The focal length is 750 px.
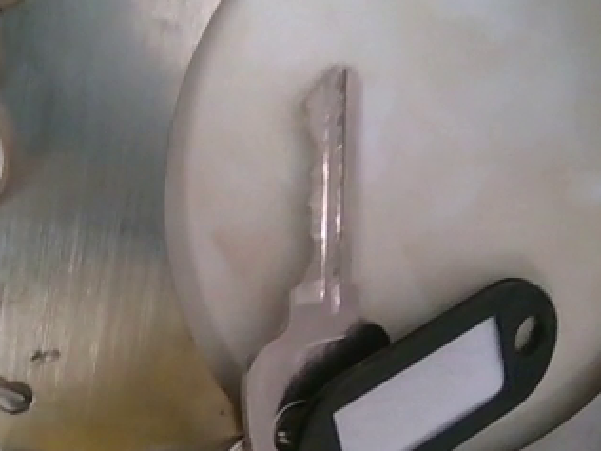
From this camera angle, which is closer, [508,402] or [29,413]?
[29,413]

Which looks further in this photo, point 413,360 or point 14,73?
point 413,360

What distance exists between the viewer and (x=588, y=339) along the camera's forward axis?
126 millimetres

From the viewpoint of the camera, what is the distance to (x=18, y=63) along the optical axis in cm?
8.3

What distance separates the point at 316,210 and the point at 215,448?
36 millimetres

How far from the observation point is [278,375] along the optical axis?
4.02 inches

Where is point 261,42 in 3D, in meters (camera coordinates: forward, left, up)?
(0.094, 0.005, 0.022)

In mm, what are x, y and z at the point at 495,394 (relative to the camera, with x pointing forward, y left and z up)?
(114, -30, -26)

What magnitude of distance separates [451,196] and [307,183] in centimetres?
2.3

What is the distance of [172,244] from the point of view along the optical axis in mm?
95

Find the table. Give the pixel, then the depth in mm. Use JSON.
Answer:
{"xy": [489, 35], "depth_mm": 106}

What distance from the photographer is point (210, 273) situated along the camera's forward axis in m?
0.10

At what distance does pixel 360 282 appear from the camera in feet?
0.35

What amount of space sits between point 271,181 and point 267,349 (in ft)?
0.07

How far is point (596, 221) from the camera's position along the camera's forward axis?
121 mm

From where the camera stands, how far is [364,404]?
0.10 metres

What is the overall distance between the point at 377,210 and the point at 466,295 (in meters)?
0.02
